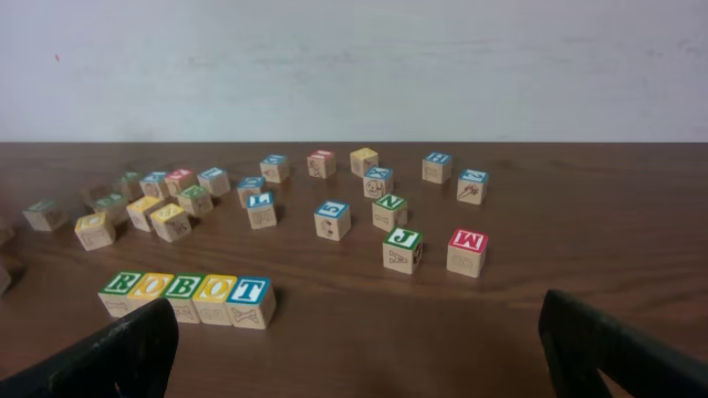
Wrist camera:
the yellow block seen at column 217, row 283 left-right relation to gripper: Left.
